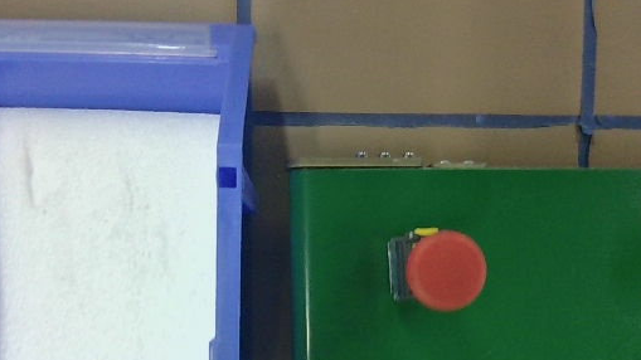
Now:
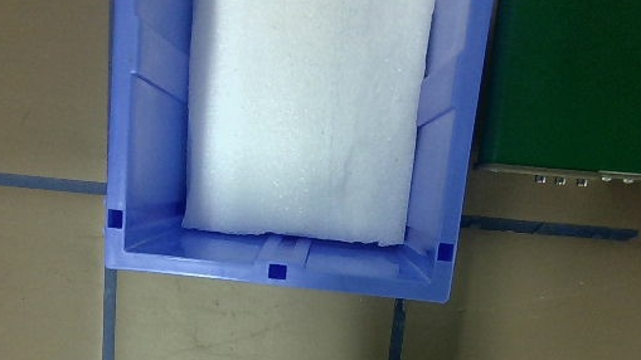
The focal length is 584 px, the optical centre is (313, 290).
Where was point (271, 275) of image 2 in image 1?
out of view
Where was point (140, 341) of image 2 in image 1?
out of view
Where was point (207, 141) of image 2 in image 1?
out of view
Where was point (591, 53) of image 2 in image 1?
[390, 289]
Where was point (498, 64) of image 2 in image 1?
[293, 308]
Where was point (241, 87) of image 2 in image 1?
[32, 341]
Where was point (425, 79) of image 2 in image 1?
hidden
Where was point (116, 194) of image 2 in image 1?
out of view
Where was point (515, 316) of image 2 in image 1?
out of view
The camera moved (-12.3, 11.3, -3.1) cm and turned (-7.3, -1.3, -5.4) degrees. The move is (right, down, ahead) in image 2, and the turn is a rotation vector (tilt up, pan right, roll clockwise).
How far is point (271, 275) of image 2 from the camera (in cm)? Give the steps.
Same point in image 1: out of view, so can't triangulate
Estimated depth ≈ 33.5 cm
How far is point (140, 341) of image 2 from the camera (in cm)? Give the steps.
Same point in image 1: out of view, so can't triangulate
Estimated depth ≈ 48.7 cm
